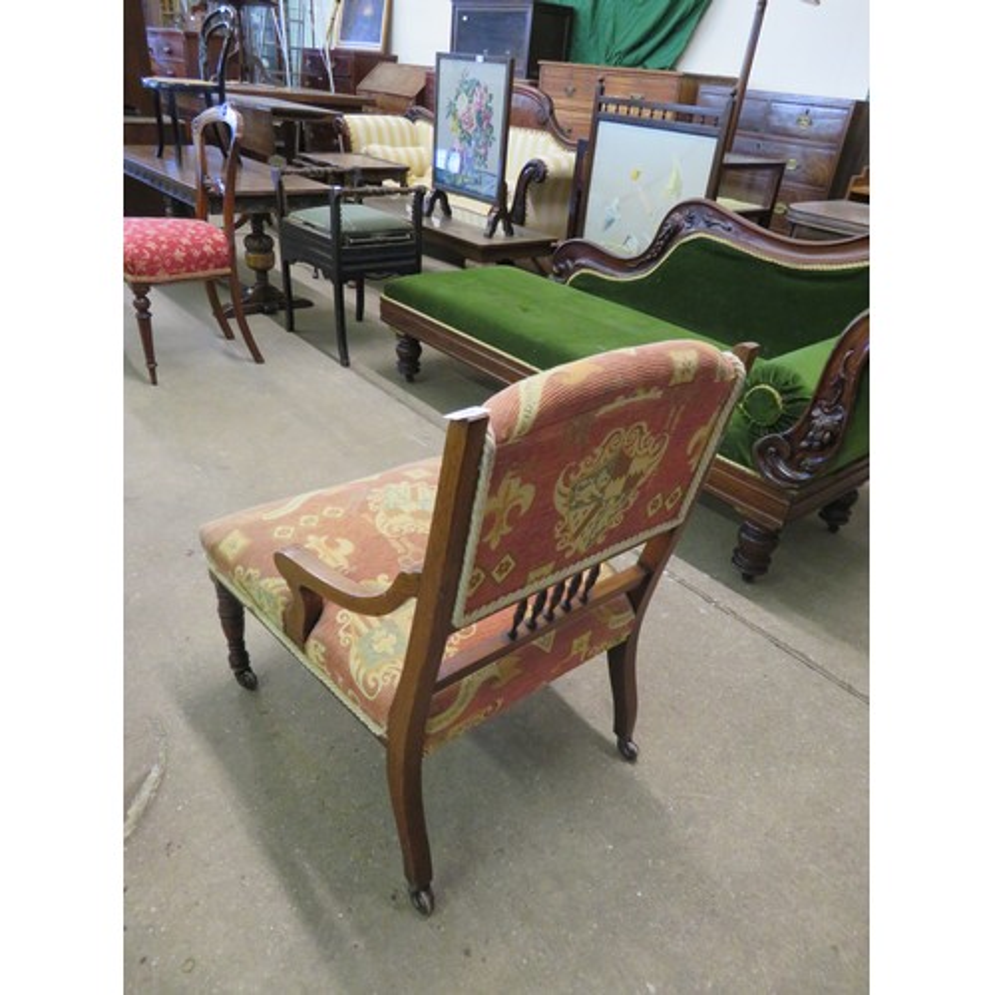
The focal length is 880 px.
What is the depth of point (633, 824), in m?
1.378
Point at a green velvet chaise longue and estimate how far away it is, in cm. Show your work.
Pixel: (707, 305)
Edges: (389, 281), (866, 400)
Size in the image = sqrt((866 - 389)^2 + (400 - 281)^2) = 492 px
Physical size ≈ 122.2 cm
Distance from the camera = focal length * physical size / size in the image = 880 * 122.2 / 492 = 218.6 cm
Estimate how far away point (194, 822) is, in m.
1.325
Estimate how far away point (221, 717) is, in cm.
147.9
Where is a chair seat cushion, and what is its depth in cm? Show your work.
Pixel: (373, 560)
Edges: (217, 520), (552, 679)
Size in the image = sqrt((552 - 217)^2 + (679 - 520)^2) = 371 px
Physical size ≈ 53.2 cm
Distance from the camera = focal length * physical size / size in the image = 880 * 53.2 / 371 = 126.2 cm
